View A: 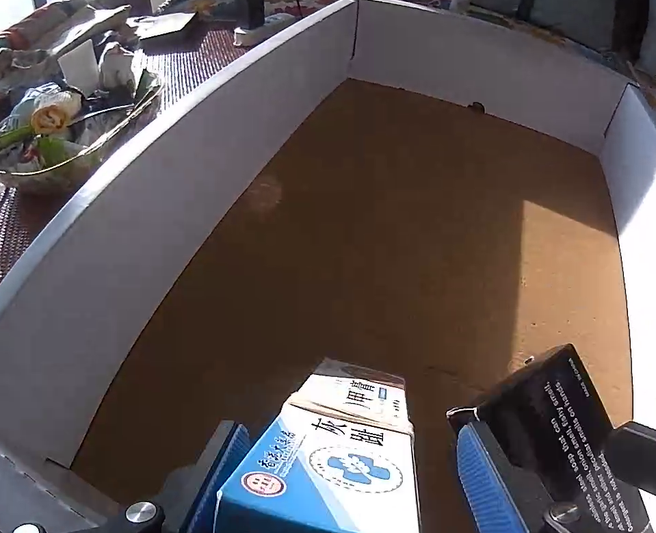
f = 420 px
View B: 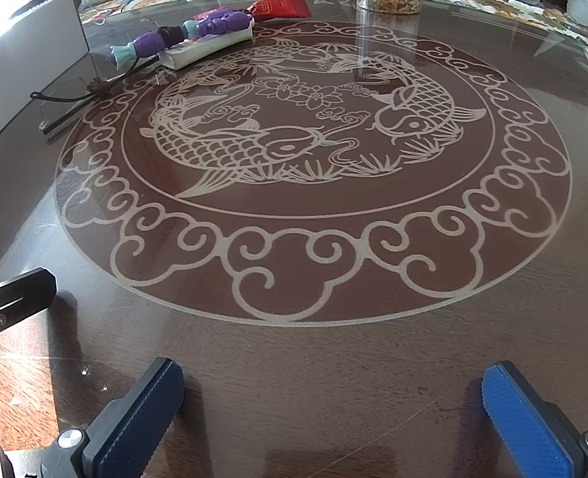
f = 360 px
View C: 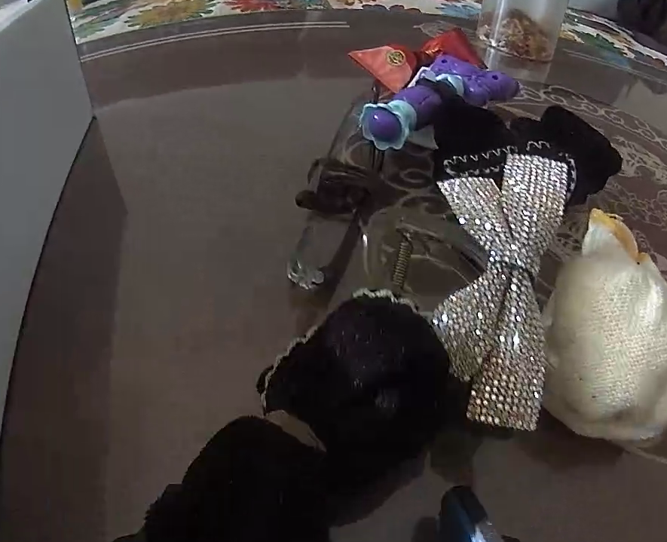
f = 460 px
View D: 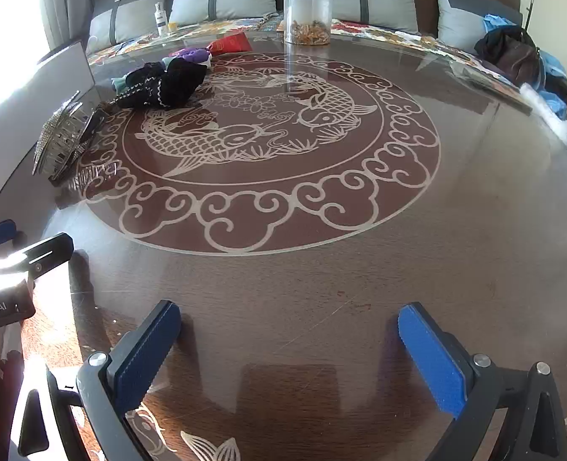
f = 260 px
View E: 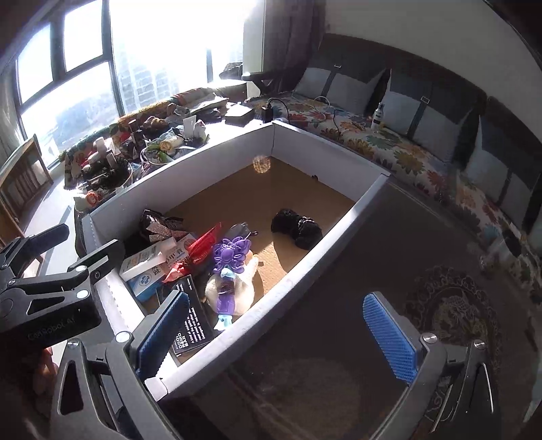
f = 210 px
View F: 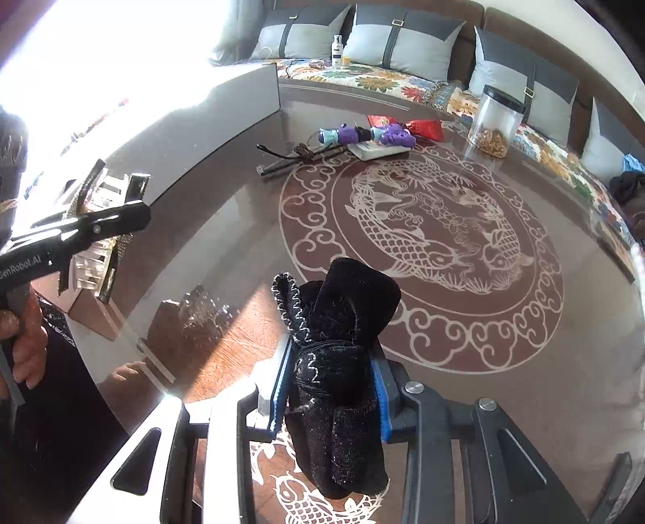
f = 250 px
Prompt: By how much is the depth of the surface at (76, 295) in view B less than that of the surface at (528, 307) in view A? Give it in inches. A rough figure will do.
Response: 4 inches.

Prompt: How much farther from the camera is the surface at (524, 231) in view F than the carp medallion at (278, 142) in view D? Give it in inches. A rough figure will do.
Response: 2 inches.

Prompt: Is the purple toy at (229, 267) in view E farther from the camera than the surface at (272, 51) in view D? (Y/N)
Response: N.

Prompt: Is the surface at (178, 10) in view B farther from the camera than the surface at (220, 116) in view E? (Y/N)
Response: N.

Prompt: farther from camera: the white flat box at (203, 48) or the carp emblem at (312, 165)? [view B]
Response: The white flat box.

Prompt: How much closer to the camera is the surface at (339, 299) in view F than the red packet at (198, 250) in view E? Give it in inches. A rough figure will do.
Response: 7 inches.

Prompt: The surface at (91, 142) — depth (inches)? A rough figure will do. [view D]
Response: About 8 inches.

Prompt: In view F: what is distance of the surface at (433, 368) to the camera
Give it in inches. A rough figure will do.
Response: About 7 inches.

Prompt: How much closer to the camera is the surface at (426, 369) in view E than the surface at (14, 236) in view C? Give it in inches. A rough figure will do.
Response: 5 inches.

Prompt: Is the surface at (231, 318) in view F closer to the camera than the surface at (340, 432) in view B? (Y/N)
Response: N.

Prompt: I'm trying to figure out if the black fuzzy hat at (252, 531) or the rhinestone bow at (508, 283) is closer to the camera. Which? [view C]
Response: The black fuzzy hat.

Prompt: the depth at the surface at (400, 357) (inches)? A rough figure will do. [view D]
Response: About 4 inches.

